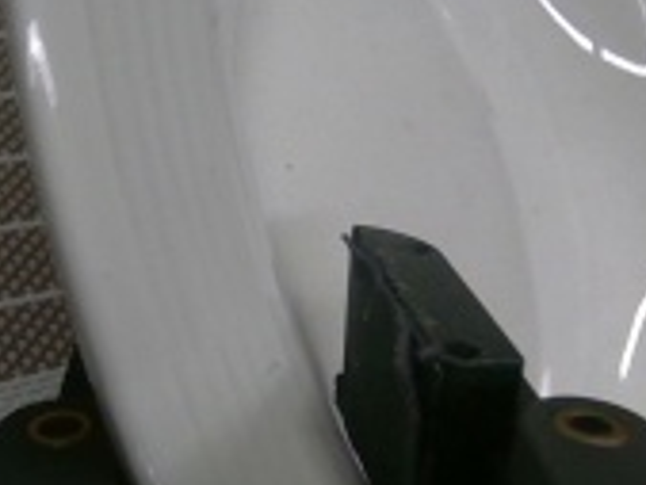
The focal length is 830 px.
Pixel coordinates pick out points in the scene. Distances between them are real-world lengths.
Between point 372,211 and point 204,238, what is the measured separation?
3.05 inches

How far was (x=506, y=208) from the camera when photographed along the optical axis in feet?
0.59

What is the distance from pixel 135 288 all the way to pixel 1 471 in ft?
0.06

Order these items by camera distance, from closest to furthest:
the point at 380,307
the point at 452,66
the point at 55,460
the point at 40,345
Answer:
the point at 55,460
the point at 380,307
the point at 40,345
the point at 452,66

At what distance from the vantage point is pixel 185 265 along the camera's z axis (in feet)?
0.24

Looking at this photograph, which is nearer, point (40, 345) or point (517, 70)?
point (40, 345)

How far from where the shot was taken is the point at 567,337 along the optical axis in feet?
0.58

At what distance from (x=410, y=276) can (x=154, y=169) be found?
0.104ft

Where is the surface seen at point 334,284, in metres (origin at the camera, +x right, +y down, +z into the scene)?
(0.001, 0.007, 0.136)

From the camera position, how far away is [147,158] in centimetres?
7.4

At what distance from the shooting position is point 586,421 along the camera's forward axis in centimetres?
7.9

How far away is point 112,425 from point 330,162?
0.279 ft

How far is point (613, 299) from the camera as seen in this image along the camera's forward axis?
18.4 centimetres

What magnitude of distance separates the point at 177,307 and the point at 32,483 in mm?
20

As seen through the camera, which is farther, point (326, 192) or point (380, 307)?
point (326, 192)

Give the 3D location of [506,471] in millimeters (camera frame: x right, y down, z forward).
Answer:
(16, 21, 77)

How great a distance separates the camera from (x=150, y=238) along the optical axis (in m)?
0.07

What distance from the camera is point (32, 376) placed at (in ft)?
0.39

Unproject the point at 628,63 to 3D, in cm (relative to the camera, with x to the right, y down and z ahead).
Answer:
(6.6, -4.0, 20.0)

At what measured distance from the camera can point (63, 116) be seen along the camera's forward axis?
0.07 metres

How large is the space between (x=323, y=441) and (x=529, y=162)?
0.12m

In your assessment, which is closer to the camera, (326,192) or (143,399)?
(143,399)

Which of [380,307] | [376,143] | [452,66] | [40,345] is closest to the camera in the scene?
[380,307]
